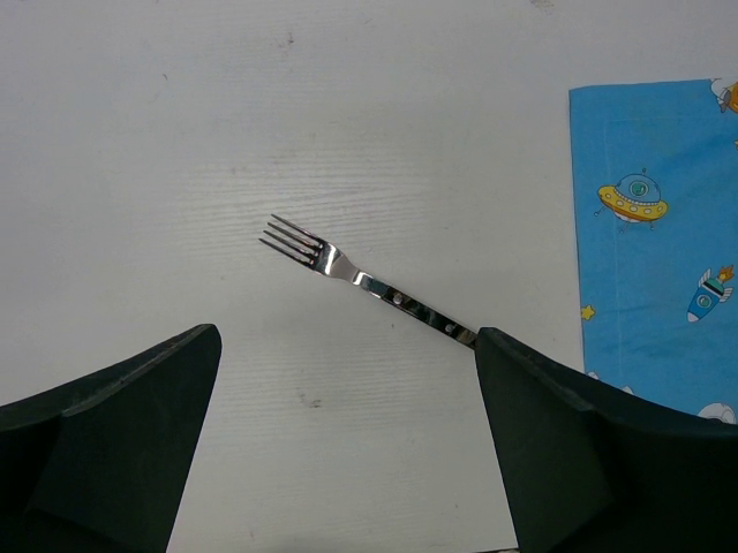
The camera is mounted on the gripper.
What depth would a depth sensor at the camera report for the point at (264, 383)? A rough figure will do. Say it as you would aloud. thirty-five centimetres
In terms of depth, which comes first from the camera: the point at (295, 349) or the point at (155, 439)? the point at (155, 439)
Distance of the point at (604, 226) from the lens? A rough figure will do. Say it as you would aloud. thirty-five centimetres
